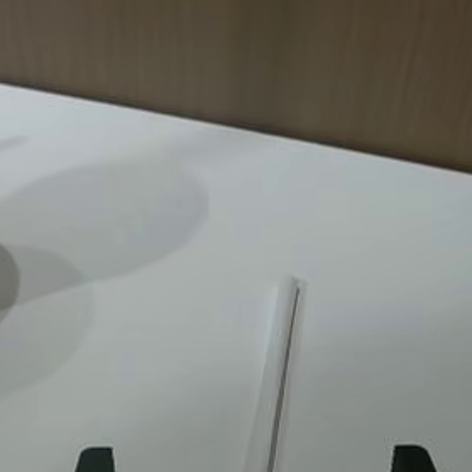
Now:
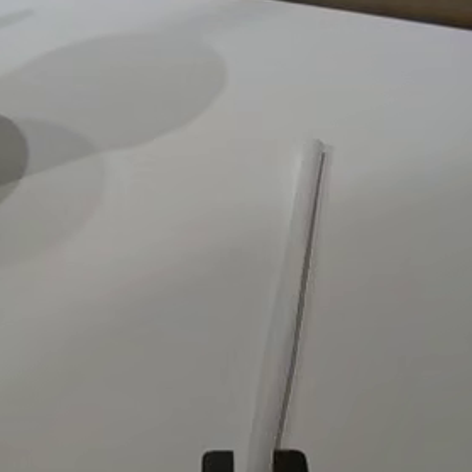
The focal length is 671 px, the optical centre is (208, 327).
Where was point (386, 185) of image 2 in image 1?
[356, 322]
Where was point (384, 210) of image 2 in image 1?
[354, 348]
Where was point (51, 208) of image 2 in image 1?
[39, 339]
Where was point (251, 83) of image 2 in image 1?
[231, 215]
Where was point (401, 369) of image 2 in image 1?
out of view
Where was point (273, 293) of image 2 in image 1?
[248, 432]
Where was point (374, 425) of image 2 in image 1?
out of view
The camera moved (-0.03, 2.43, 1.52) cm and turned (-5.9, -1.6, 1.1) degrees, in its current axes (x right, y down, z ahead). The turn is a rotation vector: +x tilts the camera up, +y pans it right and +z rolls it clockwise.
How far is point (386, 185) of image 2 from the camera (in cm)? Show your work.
Match in image 1: (356, 322)
Lens distortion: small
Without the rotation = (356, 322) rotated by (5.9, 1.6, -1.1) degrees = (376, 249)
Shift in y = 249 - 185 = 64 px
Pixels from centre = 249 - 327 = -78 px
Depth = (focal length × move down - pixels from centre × move ahead) / shift = (671 × 2.43 - (-78) × 1.52) / 64 = (1630.53 - (-118.56)) / 64 = 1749.09 / 64 = 27.3 cm
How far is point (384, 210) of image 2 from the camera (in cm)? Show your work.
Match in image 1: (354, 348)
Lens distortion: small
Without the rotation = (354, 348) rotated by (5.9, 1.6, -1.1) degrees = (374, 276)
Shift in y = 276 - 210 = 66 px
Pixels from centre = 276 - 327 = -51 px
Depth = (focal length × move down - pixels from centre × move ahead) / shift = (671 × 2.43 - (-51) × 1.52) / 66 = (1630.53 - (-77.52)) / 66 = 1708.05 / 66 = 25.9 cm
